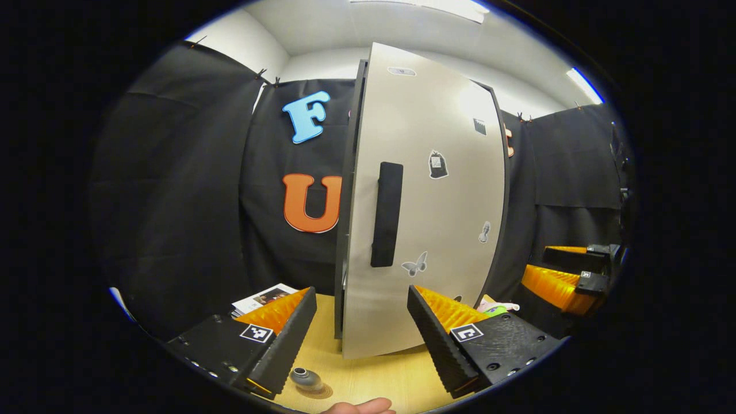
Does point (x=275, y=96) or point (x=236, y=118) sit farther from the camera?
Point (x=275, y=96).
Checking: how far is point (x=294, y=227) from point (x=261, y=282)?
Roughly 0.426m.
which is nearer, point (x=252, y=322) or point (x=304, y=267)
Point (x=252, y=322).
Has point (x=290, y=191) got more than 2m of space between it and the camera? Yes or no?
No.
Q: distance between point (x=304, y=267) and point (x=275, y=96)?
Roughly 1.060m.
